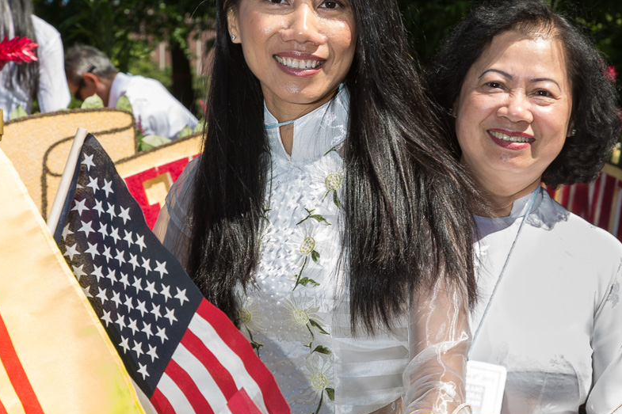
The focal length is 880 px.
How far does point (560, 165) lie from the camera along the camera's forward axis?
83.9 inches

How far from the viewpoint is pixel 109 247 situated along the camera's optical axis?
5.27 feet

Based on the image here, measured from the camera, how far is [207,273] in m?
1.77

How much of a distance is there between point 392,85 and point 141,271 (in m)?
0.61

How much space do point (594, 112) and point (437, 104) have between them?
1.24ft

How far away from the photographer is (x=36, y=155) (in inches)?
125

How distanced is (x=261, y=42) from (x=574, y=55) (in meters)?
0.75

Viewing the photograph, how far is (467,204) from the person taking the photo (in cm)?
170

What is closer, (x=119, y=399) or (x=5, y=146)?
(x=119, y=399)

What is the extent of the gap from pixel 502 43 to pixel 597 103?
294mm

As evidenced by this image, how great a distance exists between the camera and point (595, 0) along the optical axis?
6.12 metres

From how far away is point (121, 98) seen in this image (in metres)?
3.76

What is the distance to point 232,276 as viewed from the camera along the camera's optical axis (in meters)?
1.74

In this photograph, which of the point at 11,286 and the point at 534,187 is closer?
the point at 11,286

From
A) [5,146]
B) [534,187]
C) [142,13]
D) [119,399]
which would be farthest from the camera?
[142,13]

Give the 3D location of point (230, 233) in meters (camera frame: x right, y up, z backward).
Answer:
(-0.16, -0.05, -1.78)

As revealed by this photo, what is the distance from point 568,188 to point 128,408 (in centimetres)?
292

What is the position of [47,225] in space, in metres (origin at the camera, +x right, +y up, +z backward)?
(-0.45, -0.03, -1.54)

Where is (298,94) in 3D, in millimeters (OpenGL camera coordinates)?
(-25, 223, -1751)

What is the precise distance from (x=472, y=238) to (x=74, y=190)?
75 centimetres

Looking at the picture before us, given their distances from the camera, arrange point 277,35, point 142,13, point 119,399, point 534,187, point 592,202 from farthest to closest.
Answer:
1. point 142,13
2. point 592,202
3. point 534,187
4. point 277,35
5. point 119,399

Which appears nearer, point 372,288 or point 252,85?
point 372,288

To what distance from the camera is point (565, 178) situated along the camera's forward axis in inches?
84.6
